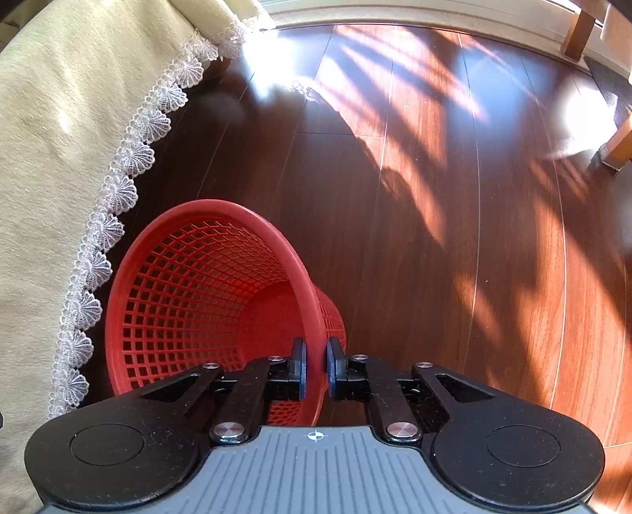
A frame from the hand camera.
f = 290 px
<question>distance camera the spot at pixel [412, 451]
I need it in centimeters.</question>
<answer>Somewhere near 4.9 centimeters.</answer>
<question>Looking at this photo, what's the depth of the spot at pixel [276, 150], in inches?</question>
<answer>It's roughly 14.9 inches from the lens.</answer>
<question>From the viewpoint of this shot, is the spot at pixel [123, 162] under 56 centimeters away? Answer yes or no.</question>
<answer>Yes</answer>
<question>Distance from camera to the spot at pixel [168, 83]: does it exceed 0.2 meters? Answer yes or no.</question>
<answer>Yes</answer>
